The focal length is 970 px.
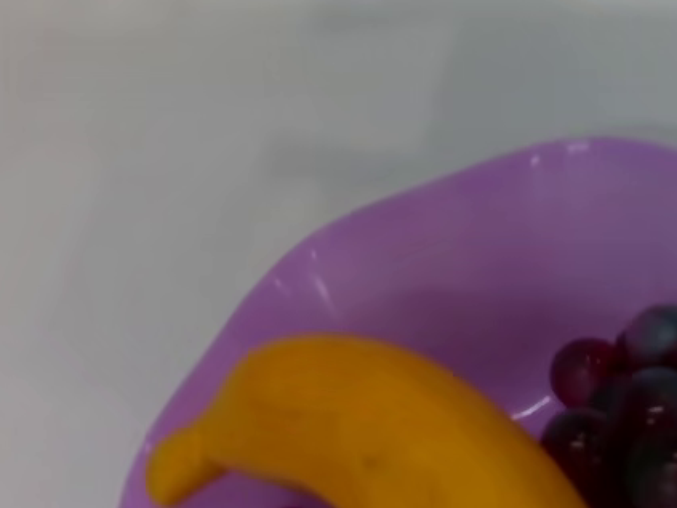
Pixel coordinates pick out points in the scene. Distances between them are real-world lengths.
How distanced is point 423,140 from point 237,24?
0.320ft

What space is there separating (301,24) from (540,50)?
0.090 meters

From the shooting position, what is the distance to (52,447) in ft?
1.070

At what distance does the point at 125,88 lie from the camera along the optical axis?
0.383m

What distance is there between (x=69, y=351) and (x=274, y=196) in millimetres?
90

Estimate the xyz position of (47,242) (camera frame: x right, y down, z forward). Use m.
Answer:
(-0.109, -0.004, 0.367)

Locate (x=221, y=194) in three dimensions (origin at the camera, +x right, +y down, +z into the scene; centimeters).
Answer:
(-4.1, -2.1, 34.2)

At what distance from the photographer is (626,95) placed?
0.297 meters

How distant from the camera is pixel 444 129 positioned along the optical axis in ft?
1.032

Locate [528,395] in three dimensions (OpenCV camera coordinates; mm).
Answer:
(52, 39, 266)

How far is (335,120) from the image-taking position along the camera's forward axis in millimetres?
333

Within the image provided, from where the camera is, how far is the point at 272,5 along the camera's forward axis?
36.7 centimetres

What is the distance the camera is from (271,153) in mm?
339

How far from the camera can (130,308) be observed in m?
0.338

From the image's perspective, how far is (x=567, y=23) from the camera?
0.315 metres

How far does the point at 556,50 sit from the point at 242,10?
0.124m

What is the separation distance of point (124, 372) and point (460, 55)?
153 millimetres

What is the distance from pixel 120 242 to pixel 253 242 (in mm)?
56
